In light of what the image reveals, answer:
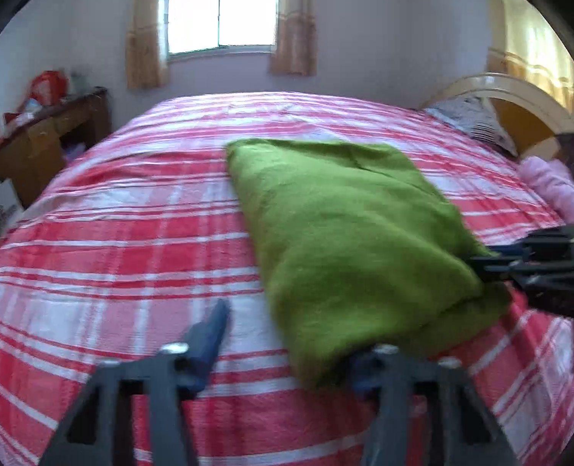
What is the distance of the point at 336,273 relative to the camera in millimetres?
110

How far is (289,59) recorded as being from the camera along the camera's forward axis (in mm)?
1562

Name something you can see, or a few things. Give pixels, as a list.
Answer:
- wooden cabinet (44, 138)

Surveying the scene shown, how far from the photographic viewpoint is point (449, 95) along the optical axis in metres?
1.218

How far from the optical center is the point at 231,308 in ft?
0.480

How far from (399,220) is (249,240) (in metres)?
0.121

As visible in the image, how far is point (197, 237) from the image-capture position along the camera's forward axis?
0.650 feet

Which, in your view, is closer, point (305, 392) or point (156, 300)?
point (305, 392)

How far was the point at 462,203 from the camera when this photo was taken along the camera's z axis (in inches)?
11.77

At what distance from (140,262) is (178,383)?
0.472 feet

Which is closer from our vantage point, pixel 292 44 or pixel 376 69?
pixel 292 44

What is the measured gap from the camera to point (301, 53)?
1535 mm

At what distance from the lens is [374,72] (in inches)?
68.78

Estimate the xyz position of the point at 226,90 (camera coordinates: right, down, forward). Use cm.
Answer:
(-52.0, -127.4, 175.4)

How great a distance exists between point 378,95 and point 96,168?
2383 mm

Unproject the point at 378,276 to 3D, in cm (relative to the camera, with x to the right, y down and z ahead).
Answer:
(4.5, 2.1, 10.8)

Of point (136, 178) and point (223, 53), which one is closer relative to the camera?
point (136, 178)
